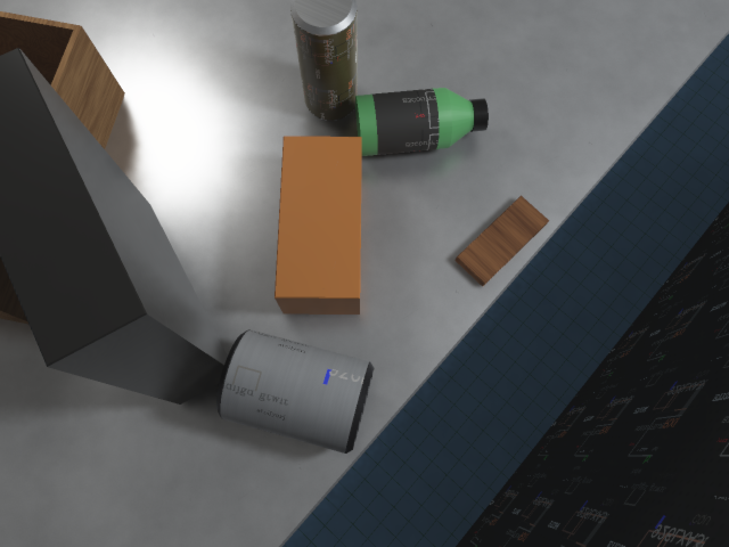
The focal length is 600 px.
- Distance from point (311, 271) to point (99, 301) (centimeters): 20.6cm
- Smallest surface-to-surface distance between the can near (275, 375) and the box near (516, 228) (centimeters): 12.8cm
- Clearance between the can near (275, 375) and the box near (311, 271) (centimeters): 2.7cm
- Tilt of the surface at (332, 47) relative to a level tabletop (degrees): 90°
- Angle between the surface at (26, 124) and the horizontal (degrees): 0°
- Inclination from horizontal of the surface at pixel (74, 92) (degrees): 90°
